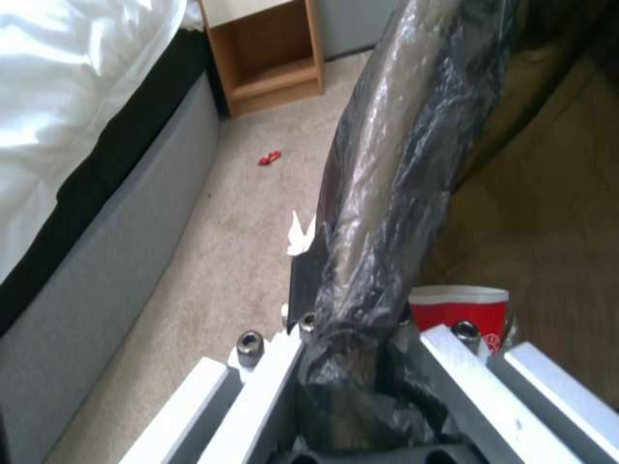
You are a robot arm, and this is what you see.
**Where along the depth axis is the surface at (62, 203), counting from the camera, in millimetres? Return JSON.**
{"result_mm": 578}

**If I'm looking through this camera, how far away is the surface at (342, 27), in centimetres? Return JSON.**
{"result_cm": 141.5}

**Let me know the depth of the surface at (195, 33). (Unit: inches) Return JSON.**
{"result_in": 41.6}

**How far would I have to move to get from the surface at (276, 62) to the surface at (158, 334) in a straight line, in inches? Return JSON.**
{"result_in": 43.3}

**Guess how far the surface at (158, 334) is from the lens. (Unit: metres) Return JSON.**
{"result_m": 0.669}

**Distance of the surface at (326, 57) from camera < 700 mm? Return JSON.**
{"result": false}

